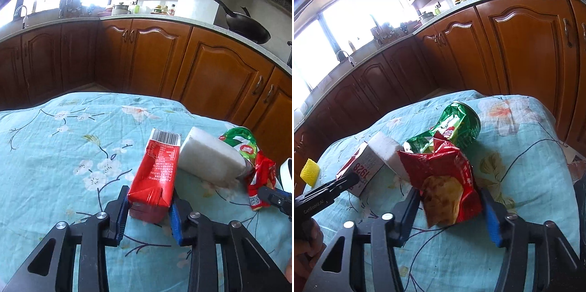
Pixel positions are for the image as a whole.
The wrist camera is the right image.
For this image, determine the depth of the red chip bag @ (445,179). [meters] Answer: I'd estimate 0.10 meters.
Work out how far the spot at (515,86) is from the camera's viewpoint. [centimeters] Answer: Around 57 centimeters.
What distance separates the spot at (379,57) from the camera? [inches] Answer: 39 inches.
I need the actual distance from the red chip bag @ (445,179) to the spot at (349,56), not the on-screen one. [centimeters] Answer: roughly 176 centimeters
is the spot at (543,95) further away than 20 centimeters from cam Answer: yes
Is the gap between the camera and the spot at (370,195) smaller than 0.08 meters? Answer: no
